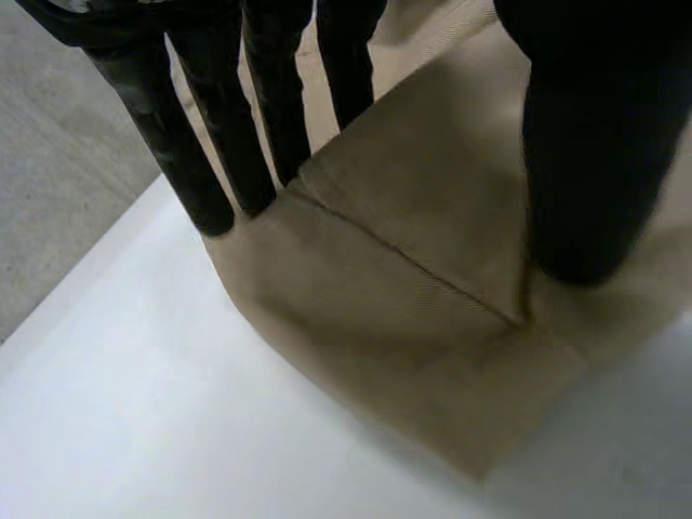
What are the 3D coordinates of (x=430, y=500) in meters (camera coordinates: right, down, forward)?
(0.036, 0.102, 0.181)

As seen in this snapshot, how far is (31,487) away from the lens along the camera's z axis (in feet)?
0.959

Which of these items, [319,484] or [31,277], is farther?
[31,277]

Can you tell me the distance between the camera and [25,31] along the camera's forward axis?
0.479m

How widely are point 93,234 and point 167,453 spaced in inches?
15.50

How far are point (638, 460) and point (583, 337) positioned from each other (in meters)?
0.048

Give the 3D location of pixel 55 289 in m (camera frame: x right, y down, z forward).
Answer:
(-0.352, 0.032, 0.508)

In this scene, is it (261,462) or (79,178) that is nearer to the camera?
(261,462)

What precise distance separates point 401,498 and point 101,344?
304 mm

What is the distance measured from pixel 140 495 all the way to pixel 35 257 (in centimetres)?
39.7

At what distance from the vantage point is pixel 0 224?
48.6cm

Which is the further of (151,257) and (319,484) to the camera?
(151,257)

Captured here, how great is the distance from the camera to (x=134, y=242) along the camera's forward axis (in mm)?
481

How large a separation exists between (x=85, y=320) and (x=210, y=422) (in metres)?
0.239

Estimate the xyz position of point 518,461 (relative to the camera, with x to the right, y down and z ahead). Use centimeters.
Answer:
(6.8, 7.9, 16.8)

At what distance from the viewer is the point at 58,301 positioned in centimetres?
48.0

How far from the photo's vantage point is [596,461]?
6.48 inches

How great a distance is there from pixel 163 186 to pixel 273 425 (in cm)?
42.1

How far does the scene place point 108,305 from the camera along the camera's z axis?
411 mm

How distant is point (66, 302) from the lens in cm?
46.7

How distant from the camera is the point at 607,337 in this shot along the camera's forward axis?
172mm
